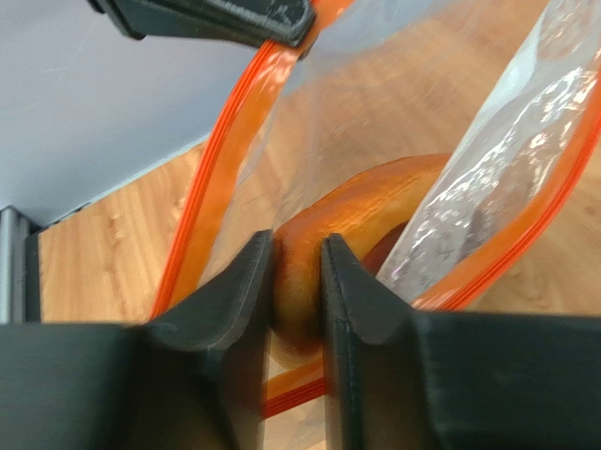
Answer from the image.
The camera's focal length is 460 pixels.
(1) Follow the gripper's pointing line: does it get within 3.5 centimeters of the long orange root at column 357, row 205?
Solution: yes
